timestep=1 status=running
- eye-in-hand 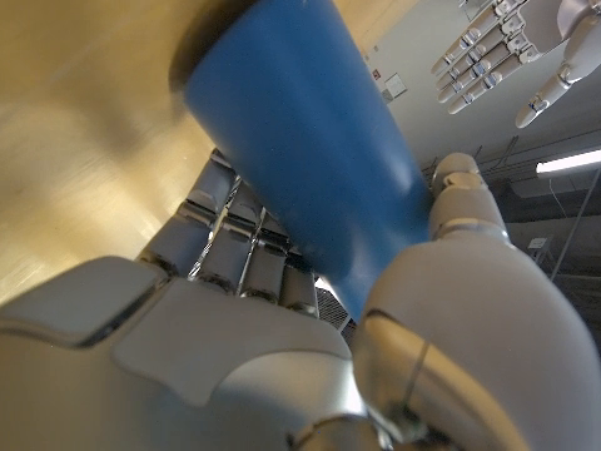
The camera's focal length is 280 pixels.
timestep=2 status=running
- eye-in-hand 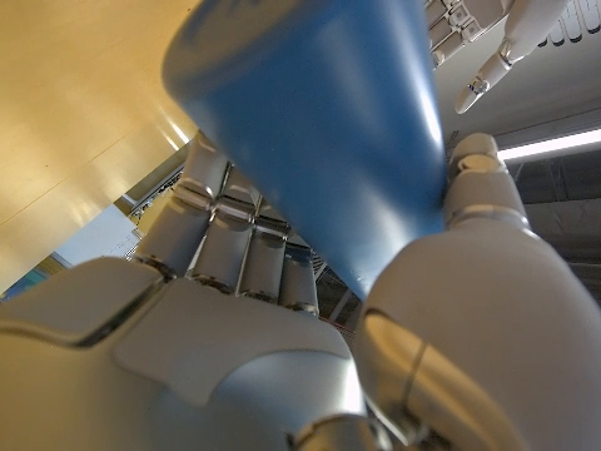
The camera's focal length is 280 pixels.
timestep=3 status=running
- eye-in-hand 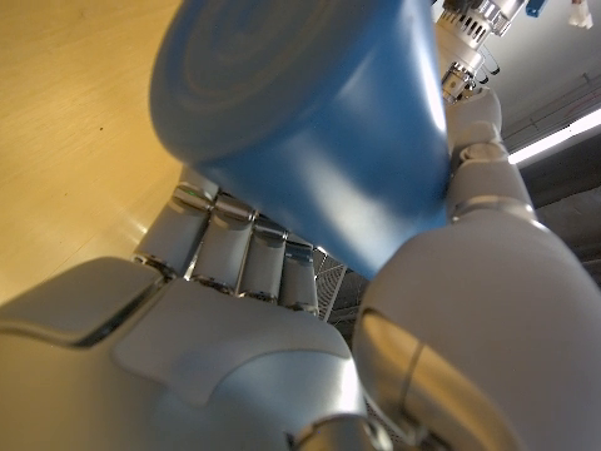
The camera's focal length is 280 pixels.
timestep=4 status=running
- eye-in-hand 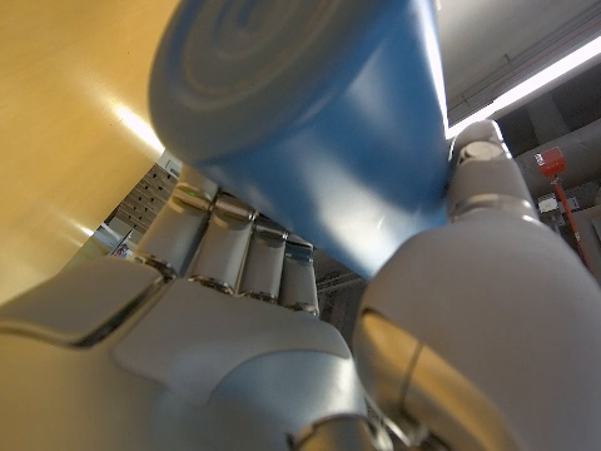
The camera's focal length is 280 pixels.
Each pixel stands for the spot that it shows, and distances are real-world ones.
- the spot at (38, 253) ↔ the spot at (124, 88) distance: 1.6 ft
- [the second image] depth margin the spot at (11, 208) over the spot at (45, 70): 0.5 ft
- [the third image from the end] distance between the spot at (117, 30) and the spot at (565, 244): 12.1 ft
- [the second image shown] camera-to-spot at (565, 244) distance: 8.7 ft
